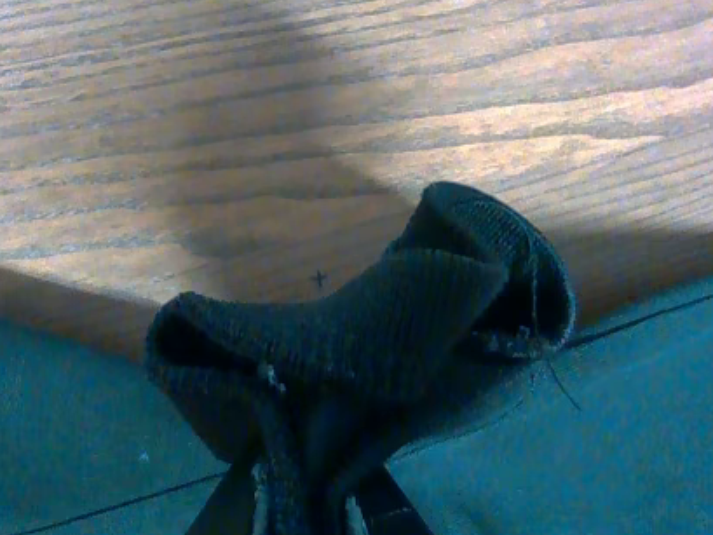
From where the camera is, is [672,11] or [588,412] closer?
[588,412]

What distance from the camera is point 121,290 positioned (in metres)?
0.212

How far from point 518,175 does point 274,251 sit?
0.108 metres

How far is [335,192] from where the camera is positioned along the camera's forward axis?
0.230 metres

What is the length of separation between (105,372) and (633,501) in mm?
221

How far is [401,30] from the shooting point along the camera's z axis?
24.0 centimetres

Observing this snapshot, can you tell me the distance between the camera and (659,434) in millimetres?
250

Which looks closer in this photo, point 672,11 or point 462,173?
point 462,173

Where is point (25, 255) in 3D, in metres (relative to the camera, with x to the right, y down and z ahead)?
(-0.127, -0.005, 0.206)

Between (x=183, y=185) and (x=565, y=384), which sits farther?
(x=565, y=384)

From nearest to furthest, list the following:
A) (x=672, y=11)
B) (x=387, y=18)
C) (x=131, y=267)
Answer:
1. (x=131, y=267)
2. (x=387, y=18)
3. (x=672, y=11)

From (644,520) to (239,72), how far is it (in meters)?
0.252

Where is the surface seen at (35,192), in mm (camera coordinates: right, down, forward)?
(-124, -29, 208)

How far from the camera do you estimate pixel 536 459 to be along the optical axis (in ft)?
0.786

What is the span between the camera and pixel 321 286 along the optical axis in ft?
0.740

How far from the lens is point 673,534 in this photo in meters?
0.251

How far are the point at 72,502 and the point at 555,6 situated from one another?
0.282 metres

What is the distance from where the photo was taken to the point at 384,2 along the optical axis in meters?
0.240

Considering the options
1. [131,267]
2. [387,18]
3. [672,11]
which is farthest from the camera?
[672,11]

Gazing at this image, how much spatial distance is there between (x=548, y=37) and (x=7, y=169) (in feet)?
0.758

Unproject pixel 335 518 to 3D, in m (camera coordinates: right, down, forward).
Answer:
(-0.003, 0.034, 0.077)

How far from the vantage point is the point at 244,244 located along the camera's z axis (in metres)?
0.222

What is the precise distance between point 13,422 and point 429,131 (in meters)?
0.196
